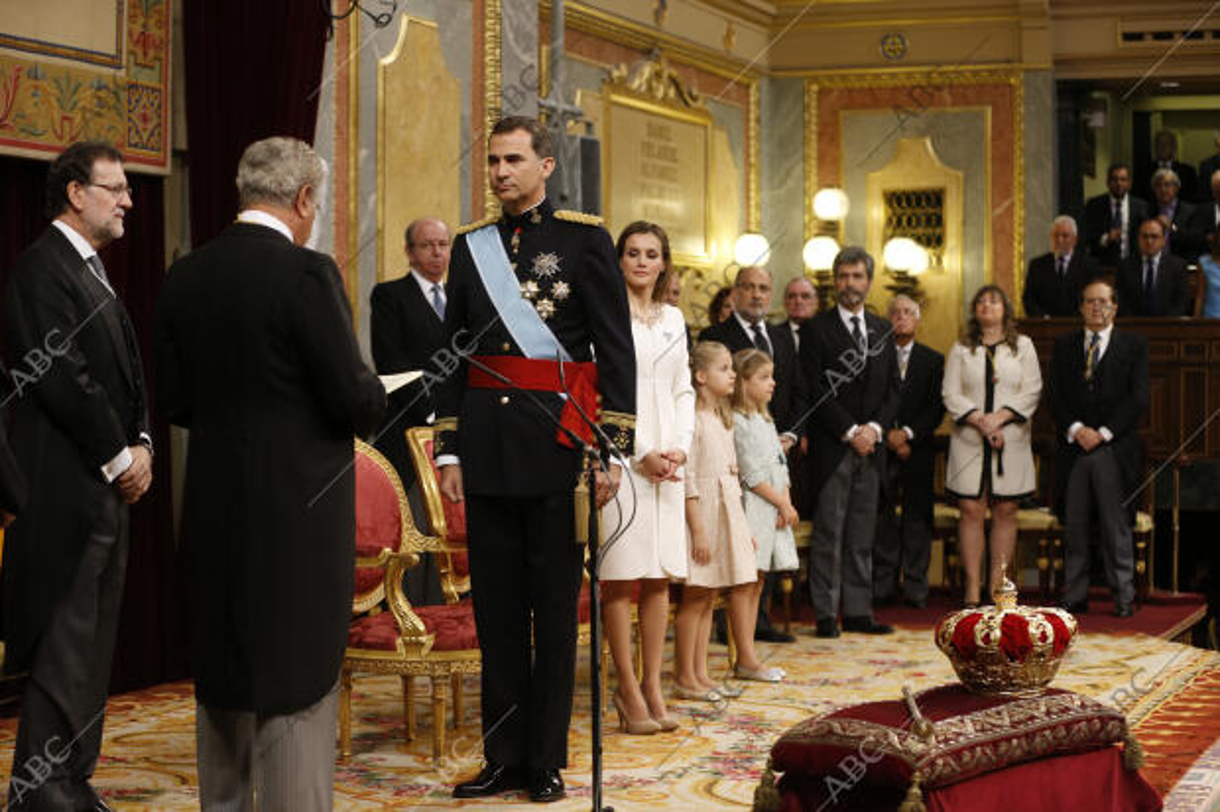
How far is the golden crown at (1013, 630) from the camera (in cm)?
390.4
